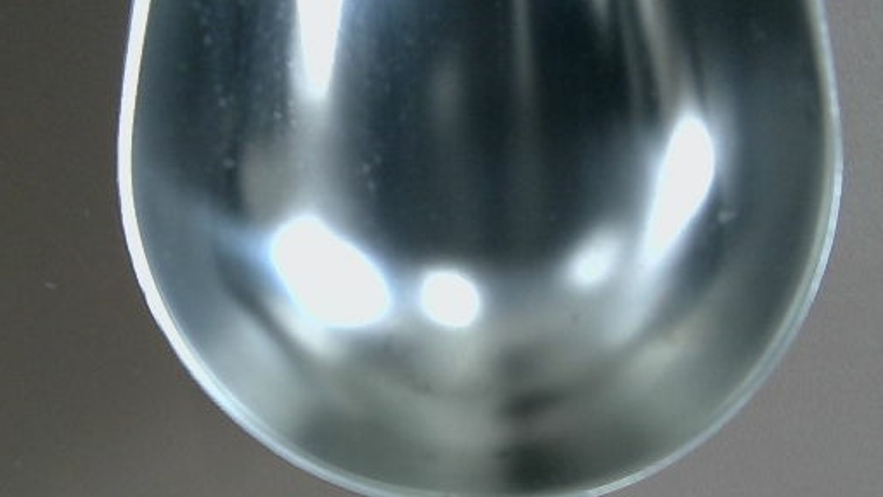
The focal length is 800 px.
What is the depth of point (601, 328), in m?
0.134
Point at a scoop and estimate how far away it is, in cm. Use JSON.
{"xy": [480, 160], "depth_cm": 13.5}
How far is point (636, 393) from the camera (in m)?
0.130
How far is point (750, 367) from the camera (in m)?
0.133
